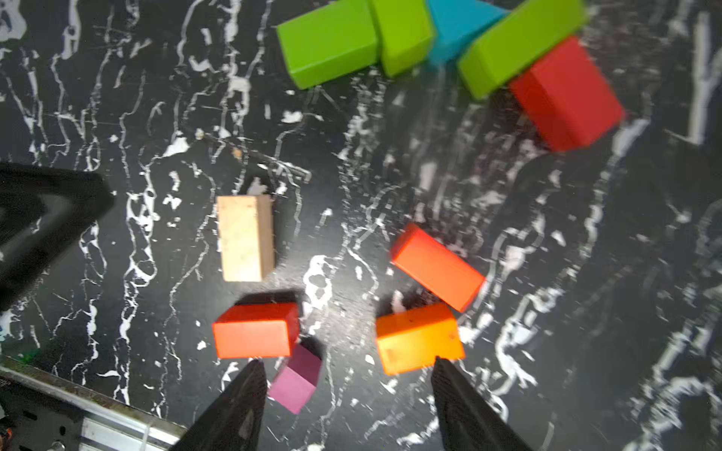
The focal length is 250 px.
1. sideways offset the red brick at (567, 94) vs gripper
0.131 metres right
2. What up/down adjustment of the end effector, in its own frame, centers it on the teal triangle?
0.121 metres up
3. Question for the scene: gripper goes 0.2 metres ahead in its facing direction — is the red brick at (567, 94) still beyond it? Return a boolean.
false
4. Shift needed to aim at the purple cube, excluding any forward motion?
0.045 metres left, 0.094 metres down
5. relative position of the beige brick at (244, 237) wrt fingertips in gripper coords
0.077 metres left, 0.002 metres up, 0.095 metres forward
6. How far is the orange brick at (418, 338) from where the fingertips are?
0.102 metres
